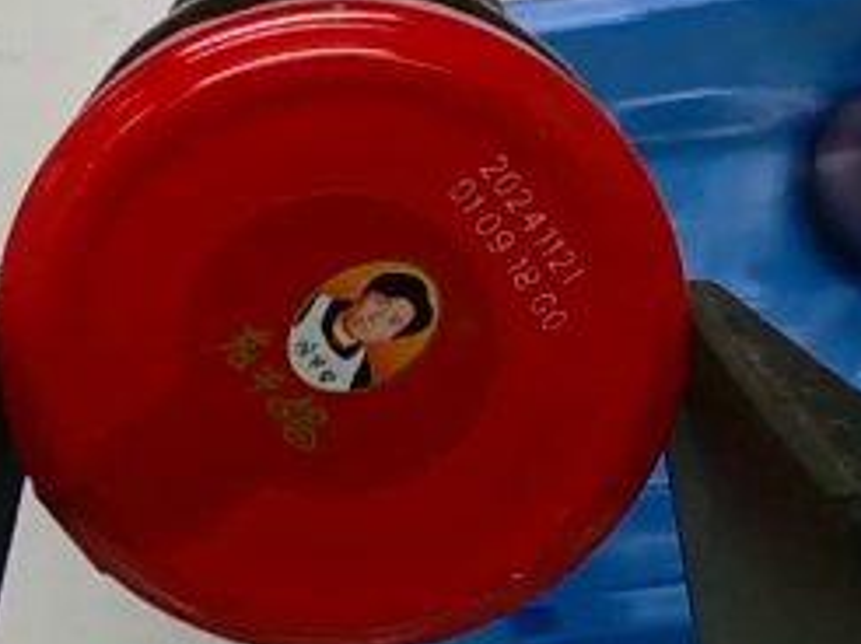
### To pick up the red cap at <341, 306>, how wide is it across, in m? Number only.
0.065

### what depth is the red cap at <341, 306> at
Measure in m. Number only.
0.129

